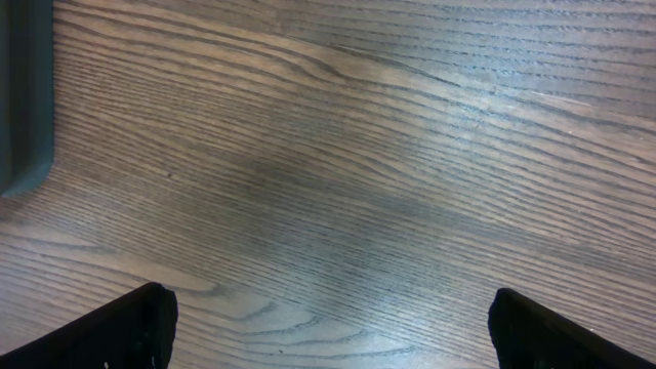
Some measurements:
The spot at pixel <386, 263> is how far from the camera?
Roughly 0.203 m
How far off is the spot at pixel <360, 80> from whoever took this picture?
Roughly 0.184 m
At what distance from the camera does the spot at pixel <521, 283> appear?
Roughly 0.193 m
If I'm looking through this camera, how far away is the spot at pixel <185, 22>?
Roughly 0.193 m
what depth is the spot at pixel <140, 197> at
Roughly 0.220 m
